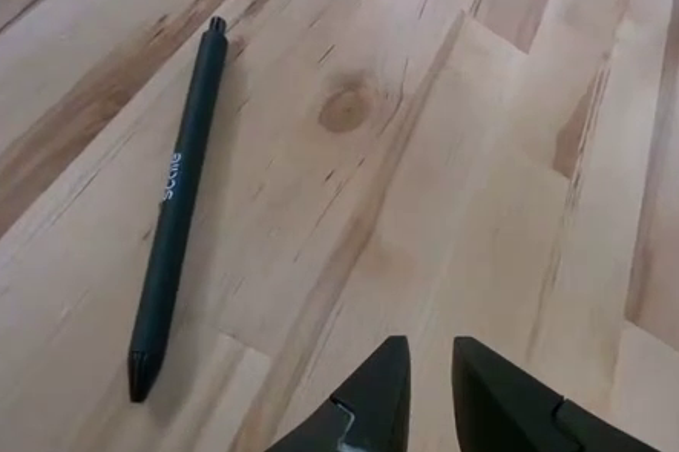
For this frame, decide whether the end effector is aligned with the dark pen seen at column 157, row 302 to within 4 cm. True or false?
false
The dark pen seen at column 157, row 302 — how far ahead of the fingertips along the approach axis in centimetres? A rough figure will do.
4
